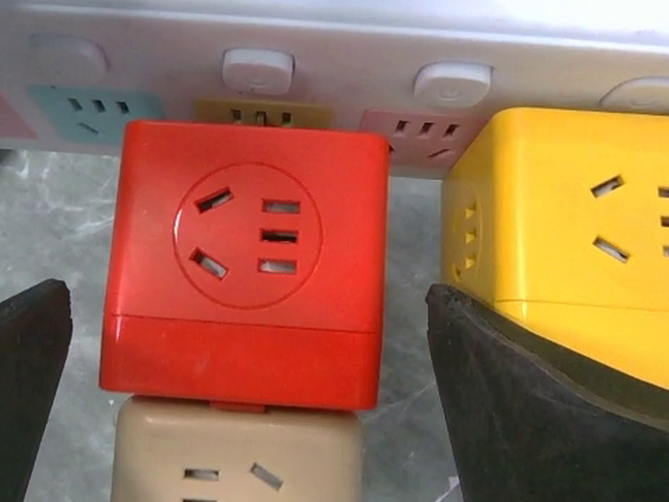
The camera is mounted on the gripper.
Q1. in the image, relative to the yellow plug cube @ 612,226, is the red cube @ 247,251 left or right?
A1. left

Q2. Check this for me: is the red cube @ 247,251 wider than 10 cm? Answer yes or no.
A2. no

